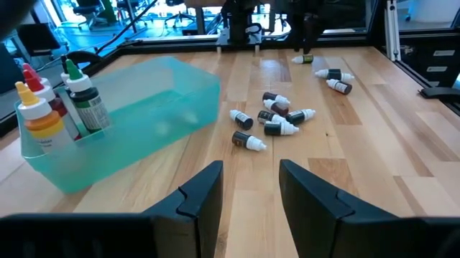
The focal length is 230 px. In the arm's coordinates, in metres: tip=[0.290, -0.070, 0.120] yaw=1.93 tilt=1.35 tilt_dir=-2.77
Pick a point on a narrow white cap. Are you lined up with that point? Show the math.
Narrow white cap: pixel (34, 111)
Spot straight below the gripper: below the picture
Offset right in the picture ≈ -0.231 m
Offset up in the picture ≈ 0.143 m
Picture right, in the arm's axes = (cos(yaw), sin(yaw)) = (cos(1.93), sin(1.93)) = (-0.352, 0.936)
Picture up, in the arm's axes = (-sin(yaw), cos(yaw)) = (-0.936, -0.352)
Move = offset right · picture right + offset up · picture up = -0.231 · (-0.352, 0.936) + 0.143 · (-0.936, -0.352) = (-0.053, -0.267) m
Target = tip + move = (0.290, -0.070) + (-0.053, -0.267) = (0.237, -0.337) m
Length of the move = √((-0.053)² + (-0.267)²) = 0.272 m
Lined up (within 0.02 m)? 0.272 ≥ 0.02, so no
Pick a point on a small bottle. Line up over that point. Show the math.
Small bottle: pixel (243, 140)
Spot straight below the gripper: below the picture
Offset right in the picture ≈ 0.000 m
Offset up in the picture ≈ 0.172 m
Picture right, in the arm's axes = (cos(yaw), sin(yaw)) = (cos(1.93), sin(1.93)) = (-0.352, 0.936)
Picture up, in the arm's axes = (-sin(yaw), cos(yaw)) = (-0.936, -0.352)
Move = offset right · picture right + offset up · picture up = 0.000 · (-0.352, 0.936) + 0.172 · (-0.936, -0.352) = (-0.161, -0.061) m
Target = tip + move = (0.290, -0.070) + (-0.161, -0.061) = (0.129, -0.131) m
Length of the move = √((-0.161)² + (-0.061)²) = 0.172 m
Lined up before the move (within 0.02 m)? 0.172 ≥ 0.02, so no
